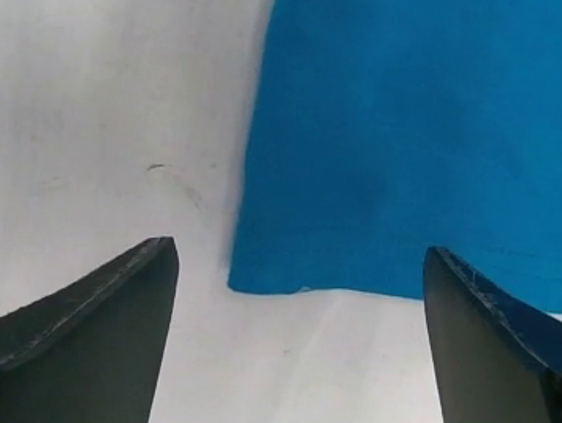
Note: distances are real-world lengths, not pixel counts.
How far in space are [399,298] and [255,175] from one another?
0.062 meters

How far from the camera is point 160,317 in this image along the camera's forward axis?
0.463 ft

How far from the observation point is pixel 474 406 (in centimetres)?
10.1

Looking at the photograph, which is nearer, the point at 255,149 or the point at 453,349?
the point at 453,349

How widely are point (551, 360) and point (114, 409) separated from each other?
73 mm

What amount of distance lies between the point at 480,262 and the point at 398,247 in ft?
0.088

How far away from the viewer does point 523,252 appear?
0.186 metres

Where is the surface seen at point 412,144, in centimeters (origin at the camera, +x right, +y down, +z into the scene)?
(3.6, -1.8, 16.6)

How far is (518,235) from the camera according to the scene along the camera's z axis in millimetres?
182

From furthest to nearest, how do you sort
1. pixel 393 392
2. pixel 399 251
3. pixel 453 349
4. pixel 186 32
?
pixel 393 392, pixel 399 251, pixel 186 32, pixel 453 349

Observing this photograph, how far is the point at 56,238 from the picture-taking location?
6.74 inches

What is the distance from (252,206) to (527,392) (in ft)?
0.346

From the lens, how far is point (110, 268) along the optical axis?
0.408ft

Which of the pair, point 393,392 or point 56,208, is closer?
point 56,208

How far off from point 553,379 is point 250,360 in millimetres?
134

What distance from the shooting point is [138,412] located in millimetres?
126

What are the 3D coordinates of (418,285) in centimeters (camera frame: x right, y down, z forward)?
(4.2, 2.3, 18.8)

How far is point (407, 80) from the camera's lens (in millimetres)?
157

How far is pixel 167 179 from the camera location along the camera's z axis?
166mm

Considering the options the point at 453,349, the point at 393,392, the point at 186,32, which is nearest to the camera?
the point at 453,349

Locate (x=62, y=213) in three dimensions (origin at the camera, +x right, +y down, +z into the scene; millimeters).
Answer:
(-57, 0, 168)

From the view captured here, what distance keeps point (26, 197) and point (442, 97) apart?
11.2 centimetres
